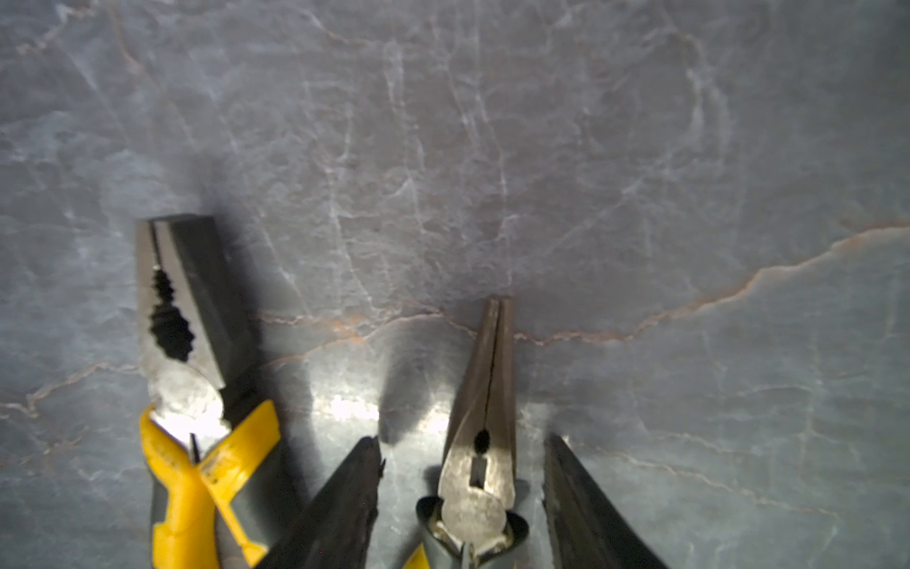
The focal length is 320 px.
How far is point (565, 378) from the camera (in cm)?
8.9
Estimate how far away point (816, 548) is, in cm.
9.6
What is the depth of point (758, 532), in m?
0.097
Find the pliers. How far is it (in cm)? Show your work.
Location: (210, 435)
Opposite edges: (197, 215), (225, 522)
Size in pixels = √((225 - 197)² + (522 - 215)²) = 308 px
True size ≈ 8.4 cm
Distance from the camera = focal length × true size / size in pixels = 320 × 8.4 / 308 = 8.7 cm
